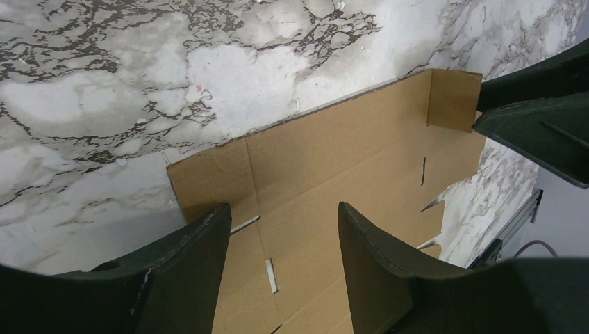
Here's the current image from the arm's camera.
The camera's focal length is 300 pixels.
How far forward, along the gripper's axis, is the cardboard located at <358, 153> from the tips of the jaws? 62 mm.
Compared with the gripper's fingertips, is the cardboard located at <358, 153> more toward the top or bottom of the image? Top.
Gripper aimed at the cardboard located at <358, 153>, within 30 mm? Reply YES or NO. NO.
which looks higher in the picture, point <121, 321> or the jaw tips The jaw tips.
